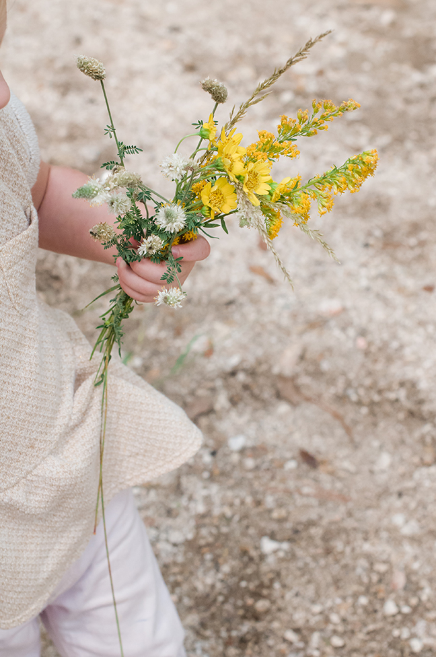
The distance from the camera to the yellow flower at (231, 153) is 0.660 m.
Comparing the spot at pixel (134, 225) with the spot at pixel (74, 394), the object at greater depth is the spot at pixel (74, 394).
The distance separating the yellow flower at (231, 153) and the spot at pixel (74, 394) is roughly 0.322 m.
